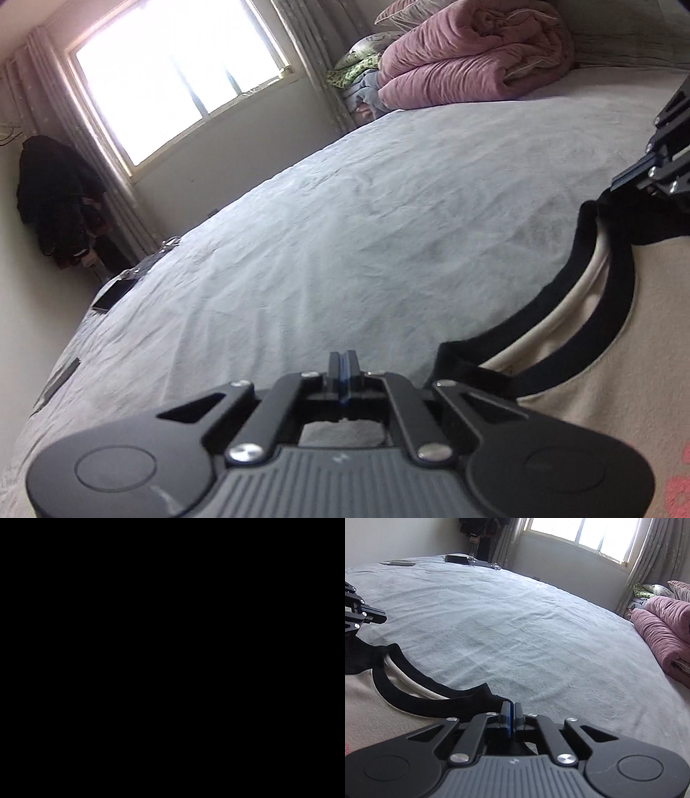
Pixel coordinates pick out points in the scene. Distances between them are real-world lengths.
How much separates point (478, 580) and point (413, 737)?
770 mm

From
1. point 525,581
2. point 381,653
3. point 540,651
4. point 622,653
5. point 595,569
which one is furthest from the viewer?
point 595,569

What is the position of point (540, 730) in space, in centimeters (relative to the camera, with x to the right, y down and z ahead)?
(1.1, 3.4, 8.1)

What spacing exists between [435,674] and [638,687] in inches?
16.02

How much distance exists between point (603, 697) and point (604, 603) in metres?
2.023

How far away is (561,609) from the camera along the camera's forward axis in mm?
676

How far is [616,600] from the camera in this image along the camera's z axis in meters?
1.860

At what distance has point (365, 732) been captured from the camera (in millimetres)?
116

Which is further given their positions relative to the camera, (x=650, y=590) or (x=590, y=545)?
(x=590, y=545)

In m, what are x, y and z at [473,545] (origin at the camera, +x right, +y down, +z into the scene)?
(-0.579, -1.500, 2.053)

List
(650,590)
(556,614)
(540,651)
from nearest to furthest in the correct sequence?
(540,651), (556,614), (650,590)

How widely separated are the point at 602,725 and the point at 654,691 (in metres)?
0.256

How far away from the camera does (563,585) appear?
2074mm

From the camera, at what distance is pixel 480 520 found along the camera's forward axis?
1658mm

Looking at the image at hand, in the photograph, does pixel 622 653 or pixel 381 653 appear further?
pixel 622 653

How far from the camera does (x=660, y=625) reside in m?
0.632

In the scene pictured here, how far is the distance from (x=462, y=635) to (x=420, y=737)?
266 mm

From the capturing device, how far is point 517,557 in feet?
6.989

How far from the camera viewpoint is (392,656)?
0.661ft

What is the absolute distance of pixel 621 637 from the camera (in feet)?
2.121

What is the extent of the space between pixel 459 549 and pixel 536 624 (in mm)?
2214

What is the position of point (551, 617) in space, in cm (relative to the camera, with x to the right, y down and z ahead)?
(10.5, -12.3, 54.7)

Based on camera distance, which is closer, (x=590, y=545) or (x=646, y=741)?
(x=646, y=741)
